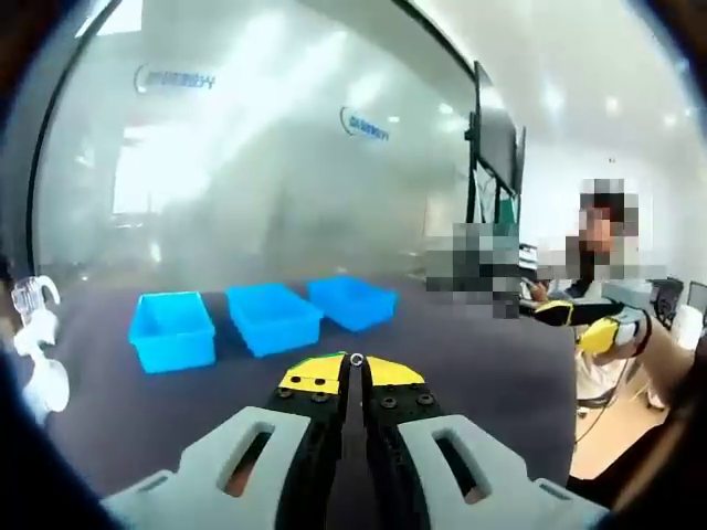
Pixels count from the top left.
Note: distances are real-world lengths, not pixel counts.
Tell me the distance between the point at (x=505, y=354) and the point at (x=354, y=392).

approximately 27.9 cm

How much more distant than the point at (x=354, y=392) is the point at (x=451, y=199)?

approximately 97.8 cm

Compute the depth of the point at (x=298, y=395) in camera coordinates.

approximately 7.1 cm

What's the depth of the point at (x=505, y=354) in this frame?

approximately 33.0 cm

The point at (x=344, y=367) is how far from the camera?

approximately 9.5 cm

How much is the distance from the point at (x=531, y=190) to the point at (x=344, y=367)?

approximately 321.6 cm

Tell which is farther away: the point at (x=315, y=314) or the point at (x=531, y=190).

the point at (x=531, y=190)

